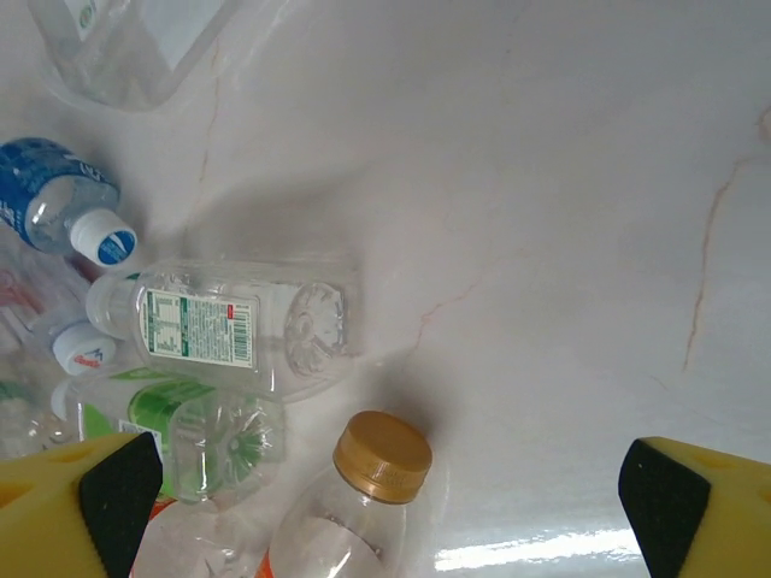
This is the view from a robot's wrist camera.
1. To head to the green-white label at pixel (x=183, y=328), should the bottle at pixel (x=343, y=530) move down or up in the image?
up
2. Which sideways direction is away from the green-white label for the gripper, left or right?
right
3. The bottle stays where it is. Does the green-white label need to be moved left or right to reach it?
right
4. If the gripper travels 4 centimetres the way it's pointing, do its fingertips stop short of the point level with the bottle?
Yes
